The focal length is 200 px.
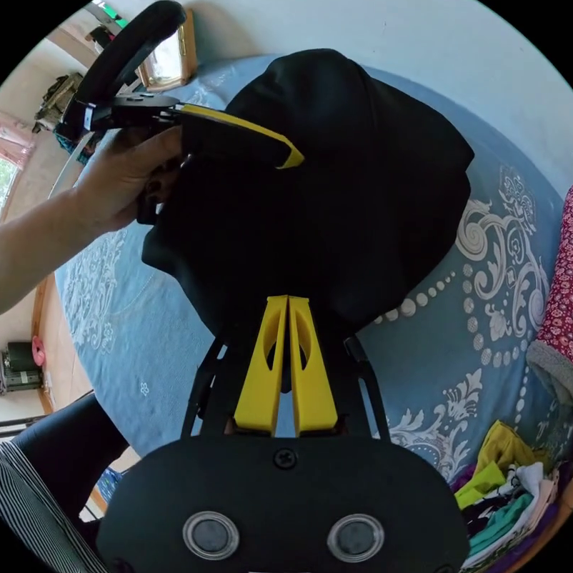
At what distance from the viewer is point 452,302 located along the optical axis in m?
0.25

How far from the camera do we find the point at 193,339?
0.33 meters

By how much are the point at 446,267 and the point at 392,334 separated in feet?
0.47

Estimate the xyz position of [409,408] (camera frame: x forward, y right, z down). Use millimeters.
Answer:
(234, 190, 181)

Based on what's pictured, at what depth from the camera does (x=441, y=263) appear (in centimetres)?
26.6

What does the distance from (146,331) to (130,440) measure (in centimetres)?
31.3

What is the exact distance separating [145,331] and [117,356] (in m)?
0.14

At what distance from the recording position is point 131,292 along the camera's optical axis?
0.40 metres

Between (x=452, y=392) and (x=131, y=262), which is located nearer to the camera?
(x=452, y=392)

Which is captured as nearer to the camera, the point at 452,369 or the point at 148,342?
the point at 452,369

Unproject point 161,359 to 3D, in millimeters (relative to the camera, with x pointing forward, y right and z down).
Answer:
(342, -253, 141)

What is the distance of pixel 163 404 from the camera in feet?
1.05

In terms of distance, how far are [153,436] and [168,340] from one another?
24.3 cm

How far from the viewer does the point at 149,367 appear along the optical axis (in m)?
0.34

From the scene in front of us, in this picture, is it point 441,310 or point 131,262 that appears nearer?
point 441,310

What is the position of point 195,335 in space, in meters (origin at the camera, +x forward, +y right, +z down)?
(0.334, -0.166, 0.086)

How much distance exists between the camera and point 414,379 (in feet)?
0.80

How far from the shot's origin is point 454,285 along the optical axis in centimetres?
25.2

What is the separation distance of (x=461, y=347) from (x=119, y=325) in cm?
71.5

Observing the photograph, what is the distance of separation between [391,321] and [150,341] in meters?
0.46

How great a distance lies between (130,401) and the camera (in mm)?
342
